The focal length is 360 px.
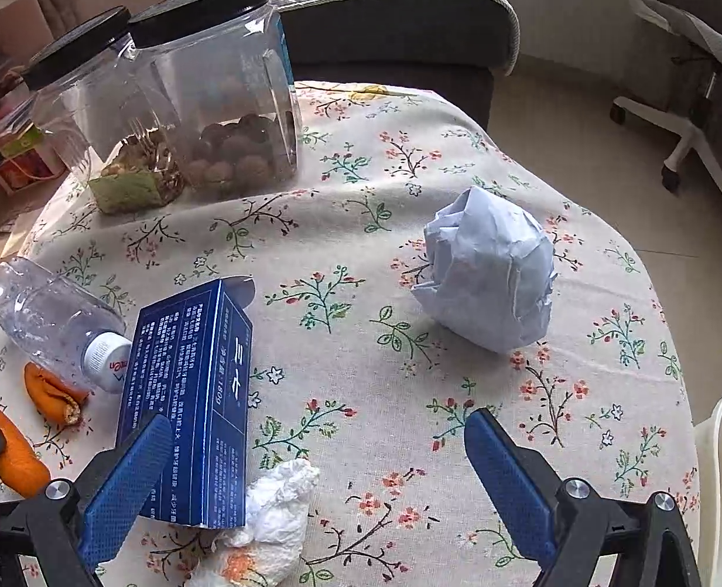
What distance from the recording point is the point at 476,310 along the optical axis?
0.528 ft

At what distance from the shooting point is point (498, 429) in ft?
0.32

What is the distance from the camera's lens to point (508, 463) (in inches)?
3.25

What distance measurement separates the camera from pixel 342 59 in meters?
0.44

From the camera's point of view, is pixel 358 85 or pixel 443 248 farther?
pixel 358 85

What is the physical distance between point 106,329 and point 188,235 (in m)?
0.10

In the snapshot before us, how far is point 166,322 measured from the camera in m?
0.15

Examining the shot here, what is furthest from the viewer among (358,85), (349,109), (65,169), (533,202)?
(65,169)

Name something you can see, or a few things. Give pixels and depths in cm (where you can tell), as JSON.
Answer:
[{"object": "crumpled white tissue", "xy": [256, 541], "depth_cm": 11.7}, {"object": "sofa", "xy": [396, 31], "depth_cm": 39.3}, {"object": "bottle", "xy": [51, 313], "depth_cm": 15.1}, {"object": "pale crumpled paper ball", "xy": [490, 272], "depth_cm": 14.8}, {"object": "orange peel", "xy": [16, 453]}, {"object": "blue carton", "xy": [191, 389], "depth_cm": 12.4}]

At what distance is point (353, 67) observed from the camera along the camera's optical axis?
1.470ft

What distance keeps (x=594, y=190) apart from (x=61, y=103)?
2.914 ft

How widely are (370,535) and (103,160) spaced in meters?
0.31

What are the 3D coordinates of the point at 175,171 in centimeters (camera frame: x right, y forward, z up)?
(-14.9, 25.7, 10.3)

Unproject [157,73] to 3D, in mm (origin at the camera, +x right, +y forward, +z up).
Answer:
(-120, 167, 140)

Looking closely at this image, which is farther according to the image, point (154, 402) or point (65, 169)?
point (65, 169)

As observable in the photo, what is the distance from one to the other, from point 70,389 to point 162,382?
0.333 feet

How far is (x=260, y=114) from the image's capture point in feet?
0.71

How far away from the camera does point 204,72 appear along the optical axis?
17.4 centimetres
